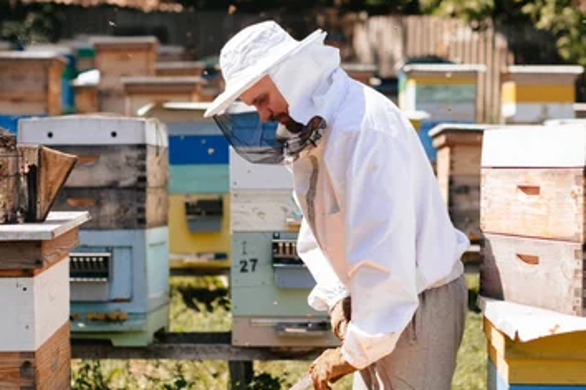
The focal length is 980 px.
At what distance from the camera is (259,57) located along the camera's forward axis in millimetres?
2692

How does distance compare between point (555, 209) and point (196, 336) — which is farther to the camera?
point (196, 336)

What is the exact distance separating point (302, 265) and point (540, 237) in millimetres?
1563

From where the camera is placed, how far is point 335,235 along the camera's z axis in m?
2.87

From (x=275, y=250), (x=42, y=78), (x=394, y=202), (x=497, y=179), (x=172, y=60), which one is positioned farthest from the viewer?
(x=172, y=60)

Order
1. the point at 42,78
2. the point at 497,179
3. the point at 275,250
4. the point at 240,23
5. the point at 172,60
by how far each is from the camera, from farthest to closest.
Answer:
the point at 240,23
the point at 172,60
the point at 42,78
the point at 275,250
the point at 497,179

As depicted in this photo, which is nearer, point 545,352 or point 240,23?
point 545,352

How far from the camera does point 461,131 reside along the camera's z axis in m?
5.83

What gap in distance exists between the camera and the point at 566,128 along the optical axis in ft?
9.32

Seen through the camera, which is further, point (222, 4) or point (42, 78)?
point (222, 4)

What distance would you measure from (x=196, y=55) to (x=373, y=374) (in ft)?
48.0

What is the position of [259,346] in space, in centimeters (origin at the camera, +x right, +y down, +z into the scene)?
(-16, 70, 451)

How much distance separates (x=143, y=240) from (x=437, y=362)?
184 centimetres

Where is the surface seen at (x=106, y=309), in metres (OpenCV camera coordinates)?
(-0.84, 0.52, 4.43)

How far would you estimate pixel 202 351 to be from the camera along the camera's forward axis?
462cm

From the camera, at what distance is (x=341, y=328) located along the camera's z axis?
302 cm

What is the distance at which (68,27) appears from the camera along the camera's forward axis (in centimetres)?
2013

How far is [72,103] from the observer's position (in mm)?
12615

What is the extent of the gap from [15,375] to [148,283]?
5.92ft

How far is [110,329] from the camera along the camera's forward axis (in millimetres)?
4456

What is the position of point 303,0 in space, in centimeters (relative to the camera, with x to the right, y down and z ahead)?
(25, -443, 2245)

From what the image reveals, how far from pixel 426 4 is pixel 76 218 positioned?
44.0 ft

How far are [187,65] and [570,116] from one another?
4064mm
